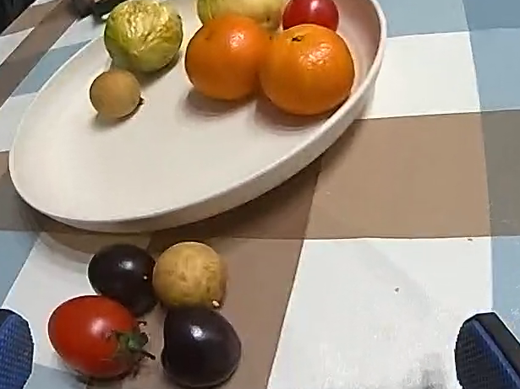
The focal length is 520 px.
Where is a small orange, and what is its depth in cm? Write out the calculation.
Pixel: (225, 58)
Opposite edges: (213, 98), (237, 15)
Size in pixels = sqrt((237 - 213)^2 + (98 - 15)^2) = 86 px
Physical size: about 4.1 cm
Depth = focal length * physical size / size in pixels = 520 * 4.1 / 86 = 24.8 cm
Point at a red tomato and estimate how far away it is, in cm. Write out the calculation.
Pixel: (314, 9)
Opposite edges: (285, 9), (338, 11)
Size in pixels = sqrt((338 - 285)^2 + (11 - 9)^2) = 53 px
Physical size: about 2.7 cm
Depth = focal length * physical size / size in pixels = 520 * 2.7 / 53 = 26.5 cm
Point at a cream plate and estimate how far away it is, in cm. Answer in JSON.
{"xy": [187, 158], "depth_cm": 23.5}
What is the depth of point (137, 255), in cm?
17.7
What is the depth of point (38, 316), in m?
0.20
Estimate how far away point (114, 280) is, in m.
0.17
